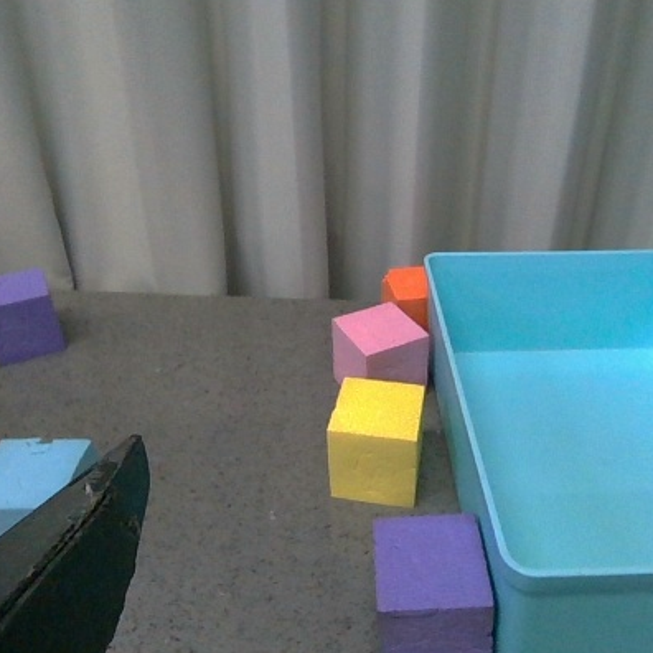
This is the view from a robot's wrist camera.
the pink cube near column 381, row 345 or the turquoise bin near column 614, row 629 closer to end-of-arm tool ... The turquoise bin
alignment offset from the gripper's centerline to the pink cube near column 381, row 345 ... 15 mm right and 213 mm down
